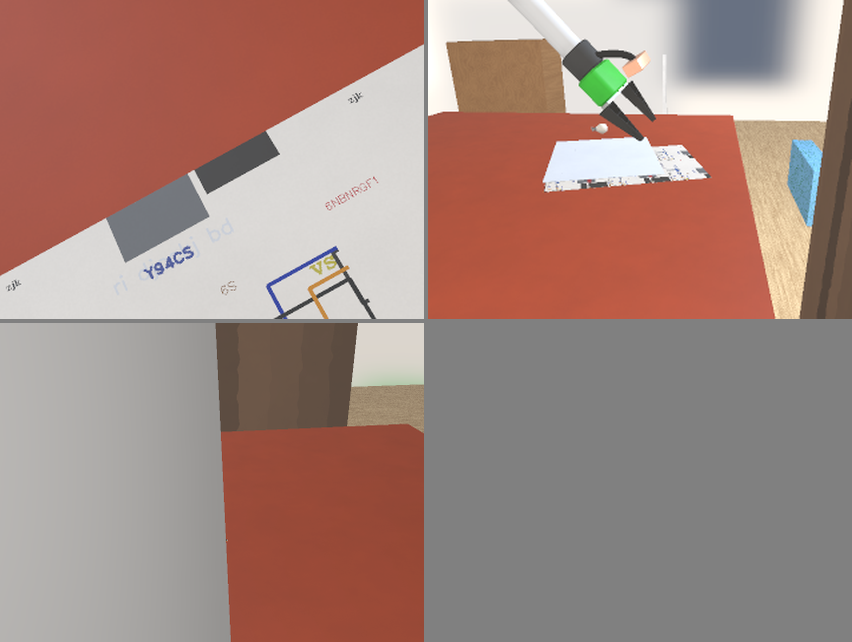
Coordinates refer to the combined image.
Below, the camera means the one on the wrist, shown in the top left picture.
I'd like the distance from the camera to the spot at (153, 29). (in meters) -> 0.238 m
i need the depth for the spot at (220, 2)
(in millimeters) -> 236 mm
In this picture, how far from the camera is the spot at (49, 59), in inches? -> 9.5 in
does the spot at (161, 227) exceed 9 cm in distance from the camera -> Yes
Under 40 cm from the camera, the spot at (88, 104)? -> Yes
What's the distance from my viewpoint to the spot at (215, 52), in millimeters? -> 227 mm
